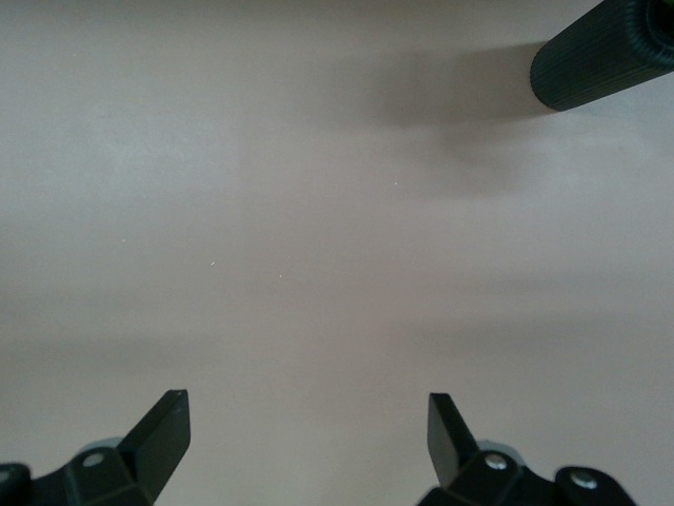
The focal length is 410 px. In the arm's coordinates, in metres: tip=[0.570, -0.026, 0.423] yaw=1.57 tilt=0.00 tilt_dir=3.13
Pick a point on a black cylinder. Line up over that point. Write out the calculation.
Black cylinder: at (618, 46)
Where the gripper would land: (329, 262)
Gap right in the image ≈ 0.282 m
Gap up in the image ≈ 0.228 m
Image right, in the arm's axes = (cos(yaw), sin(yaw)) = (cos(1.57), sin(1.57)) = (0.001, 1.000)
Image up, in the arm's axes = (-sin(yaw), cos(yaw)) = (-1.000, 0.001)
Move = gap right × image right + gap up × image up = 0.282 × (0.001, 1.000) + 0.228 × (-1.000, 0.001) = (-0.228, 0.282) m
New position = tip + move = (0.570, -0.026) + (-0.228, 0.282) = (0.342, 0.256) m
Length of the move = √((-0.228)² + 0.282²) = 0.363 m
Already lined up (within 0.02 m)? 0.363 ≥ 0.02, so no
